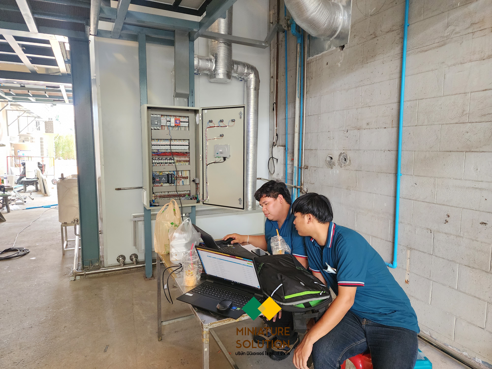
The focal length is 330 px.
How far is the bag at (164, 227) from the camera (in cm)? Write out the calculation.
Edges: (176, 201), (155, 251)
Real span ≈ 40.7 cm
Span in pixels = √((176 - 155)² + (251 - 201)²) = 54 px
Distance = focal length · real span / span in pixels = 330 · 40.7 / 54 = 248.7 cm
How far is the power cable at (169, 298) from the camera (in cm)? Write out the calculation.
Edges: (181, 264), (170, 303)
Real span ≈ 26.0 cm
Span in pixels = √((181 - 170)² + (303 - 264)²) = 41 px
Distance = focal length · real span / span in pixels = 330 · 26.0 / 41 = 209.3 cm
